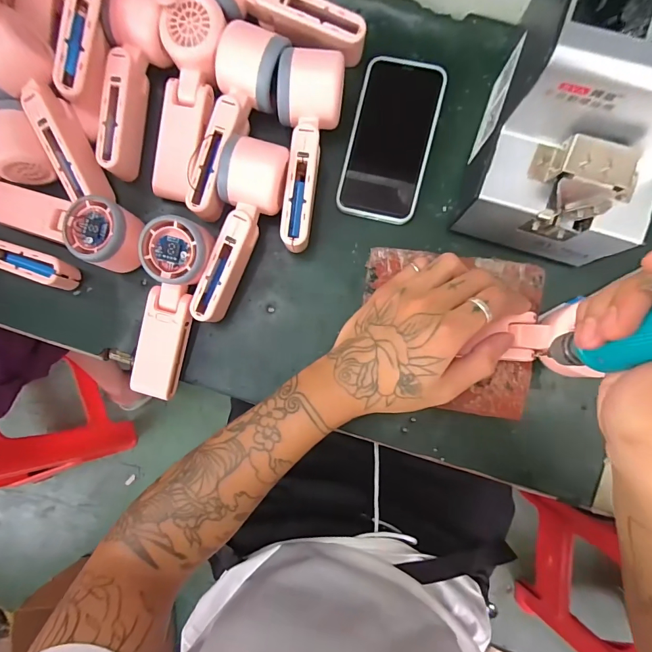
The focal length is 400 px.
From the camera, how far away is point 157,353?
36.4cm

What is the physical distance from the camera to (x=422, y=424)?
14.87 inches

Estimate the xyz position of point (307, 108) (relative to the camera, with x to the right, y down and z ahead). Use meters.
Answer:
(-0.017, -0.188, 0.363)

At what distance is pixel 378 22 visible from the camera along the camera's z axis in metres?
0.399

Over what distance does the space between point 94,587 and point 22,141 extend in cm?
38.1

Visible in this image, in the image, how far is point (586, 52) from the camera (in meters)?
0.251

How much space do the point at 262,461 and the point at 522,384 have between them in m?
0.225

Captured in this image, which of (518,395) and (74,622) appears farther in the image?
(518,395)

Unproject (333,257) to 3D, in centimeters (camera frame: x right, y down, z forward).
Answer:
(0.6, -6.4, 39.3)

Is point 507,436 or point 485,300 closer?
point 485,300

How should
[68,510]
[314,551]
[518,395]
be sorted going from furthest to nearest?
[68,510]
[314,551]
[518,395]

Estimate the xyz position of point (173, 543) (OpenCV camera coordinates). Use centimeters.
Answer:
(-12.2, 17.5, 29.5)

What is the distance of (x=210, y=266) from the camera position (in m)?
0.354

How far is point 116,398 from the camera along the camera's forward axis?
0.958 metres

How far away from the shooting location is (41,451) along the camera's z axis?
0.806 m

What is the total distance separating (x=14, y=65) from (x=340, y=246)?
0.324 meters

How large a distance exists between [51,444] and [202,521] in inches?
29.63

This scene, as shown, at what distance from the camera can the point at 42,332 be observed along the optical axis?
59.2 cm

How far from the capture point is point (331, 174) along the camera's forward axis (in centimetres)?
39.6

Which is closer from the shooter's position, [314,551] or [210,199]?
[210,199]

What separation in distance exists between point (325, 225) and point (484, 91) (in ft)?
0.621

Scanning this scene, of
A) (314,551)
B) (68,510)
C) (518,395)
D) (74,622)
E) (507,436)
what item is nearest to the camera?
(74,622)

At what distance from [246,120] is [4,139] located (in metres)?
0.216
